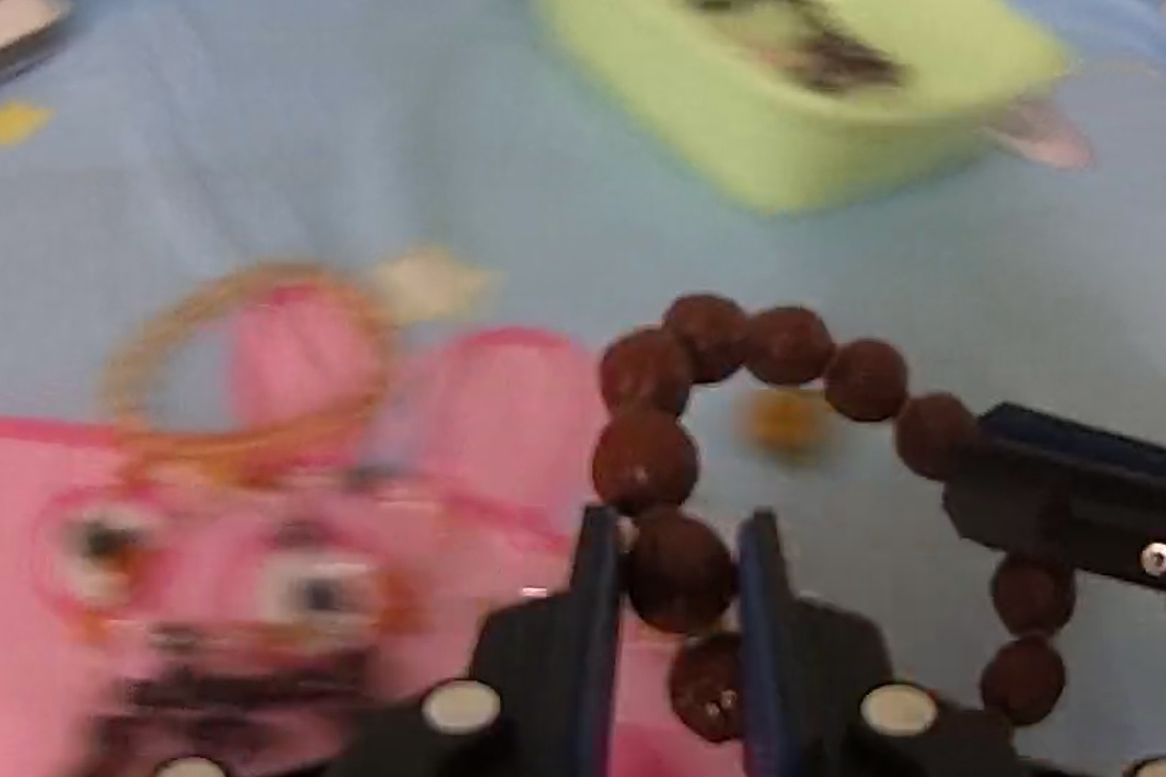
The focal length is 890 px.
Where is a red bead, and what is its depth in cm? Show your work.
Position in the image: (642, 366)
Edge pixels: (600, 365), (692, 374)
Apparent span = √((692 - 600)² + (374 - 365)²) = 92 px
Real span ≈ 1.4 cm
Distance from the camera = focal length · real span / apparent span = 890 · 1.4 / 92 = 13.5 cm
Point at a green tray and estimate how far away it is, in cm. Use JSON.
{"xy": [777, 35], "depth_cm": 36.3}
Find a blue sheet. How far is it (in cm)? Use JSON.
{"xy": [304, 61], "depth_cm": 26.7}
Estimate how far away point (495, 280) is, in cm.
22.8
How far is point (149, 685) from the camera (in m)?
0.14
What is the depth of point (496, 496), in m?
0.19
